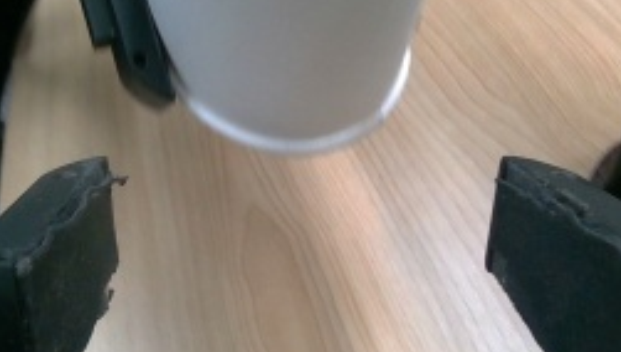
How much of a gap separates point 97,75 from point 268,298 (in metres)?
0.194

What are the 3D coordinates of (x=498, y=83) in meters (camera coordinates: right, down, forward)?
(0.092, -0.046, 0.273)

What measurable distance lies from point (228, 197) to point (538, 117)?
0.146 meters

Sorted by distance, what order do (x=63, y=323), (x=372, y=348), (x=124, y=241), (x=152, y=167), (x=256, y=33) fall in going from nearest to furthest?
(x=63, y=323)
(x=256, y=33)
(x=372, y=348)
(x=124, y=241)
(x=152, y=167)

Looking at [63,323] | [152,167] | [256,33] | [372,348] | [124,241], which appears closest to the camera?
[63,323]

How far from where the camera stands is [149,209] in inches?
9.93

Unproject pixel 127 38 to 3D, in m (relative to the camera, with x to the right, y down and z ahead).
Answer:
(-0.045, -0.033, 0.126)

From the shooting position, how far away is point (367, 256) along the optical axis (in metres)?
0.222

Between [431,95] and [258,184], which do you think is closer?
[258,184]

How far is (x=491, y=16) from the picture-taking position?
0.306 meters

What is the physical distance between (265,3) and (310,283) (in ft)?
0.458

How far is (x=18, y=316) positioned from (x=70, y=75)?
0.993ft

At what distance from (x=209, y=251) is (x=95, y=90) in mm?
146

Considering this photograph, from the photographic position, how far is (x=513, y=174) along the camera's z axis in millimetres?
93

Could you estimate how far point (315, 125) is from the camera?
13.1cm

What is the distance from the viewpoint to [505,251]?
0.314 feet

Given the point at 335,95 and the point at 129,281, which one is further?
the point at 129,281

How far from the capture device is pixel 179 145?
0.906ft

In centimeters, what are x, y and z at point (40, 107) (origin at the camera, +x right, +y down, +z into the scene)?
(-16.5, -4.1, 31.3)

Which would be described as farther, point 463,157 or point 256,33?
point 463,157

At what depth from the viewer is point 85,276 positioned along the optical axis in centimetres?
7.9

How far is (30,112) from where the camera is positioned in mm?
311

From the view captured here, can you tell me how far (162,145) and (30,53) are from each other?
15.1 cm
